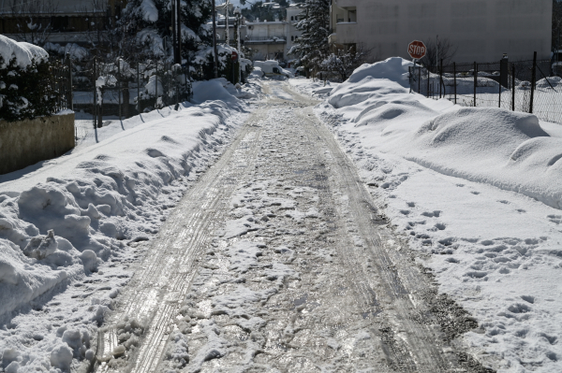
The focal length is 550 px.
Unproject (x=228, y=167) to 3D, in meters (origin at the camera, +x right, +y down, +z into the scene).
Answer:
(-1.03, -0.36, 10.70)

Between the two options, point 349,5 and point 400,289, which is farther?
point 349,5

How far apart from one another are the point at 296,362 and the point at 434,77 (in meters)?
32.4

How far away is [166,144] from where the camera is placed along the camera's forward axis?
38.8 feet

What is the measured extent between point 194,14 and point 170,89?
1275 centimetres

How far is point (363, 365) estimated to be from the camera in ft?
11.5

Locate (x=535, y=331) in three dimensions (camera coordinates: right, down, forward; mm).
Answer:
(1756, 1002, 3803)

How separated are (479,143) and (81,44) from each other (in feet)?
115

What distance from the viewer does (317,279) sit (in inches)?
196

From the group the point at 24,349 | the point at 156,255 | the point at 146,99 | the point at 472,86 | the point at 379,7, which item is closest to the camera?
the point at 24,349

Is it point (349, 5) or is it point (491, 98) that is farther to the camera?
point (349, 5)

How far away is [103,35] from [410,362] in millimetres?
35314

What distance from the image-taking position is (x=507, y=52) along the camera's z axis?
161 ft

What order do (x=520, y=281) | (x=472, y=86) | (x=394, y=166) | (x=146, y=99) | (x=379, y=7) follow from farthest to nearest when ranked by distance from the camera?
(x=379, y=7), (x=472, y=86), (x=146, y=99), (x=394, y=166), (x=520, y=281)

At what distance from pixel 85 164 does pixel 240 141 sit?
6.94 meters

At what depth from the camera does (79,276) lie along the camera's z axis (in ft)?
16.4

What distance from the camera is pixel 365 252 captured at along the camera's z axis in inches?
224

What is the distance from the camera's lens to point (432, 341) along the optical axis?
3.82m

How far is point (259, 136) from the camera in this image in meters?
15.5

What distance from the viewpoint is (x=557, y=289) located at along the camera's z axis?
4.49 meters

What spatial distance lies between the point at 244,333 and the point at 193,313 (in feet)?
1.73

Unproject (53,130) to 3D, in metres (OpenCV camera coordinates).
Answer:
(-5.07, -1.25, 12.28)
